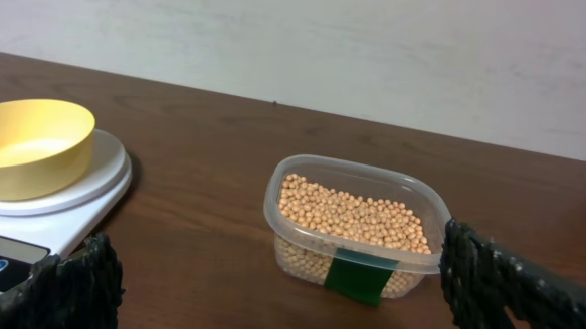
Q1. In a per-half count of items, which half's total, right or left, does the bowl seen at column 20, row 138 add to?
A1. left

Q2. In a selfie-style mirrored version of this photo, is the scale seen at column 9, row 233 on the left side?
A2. no

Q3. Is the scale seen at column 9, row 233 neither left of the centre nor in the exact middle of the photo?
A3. no

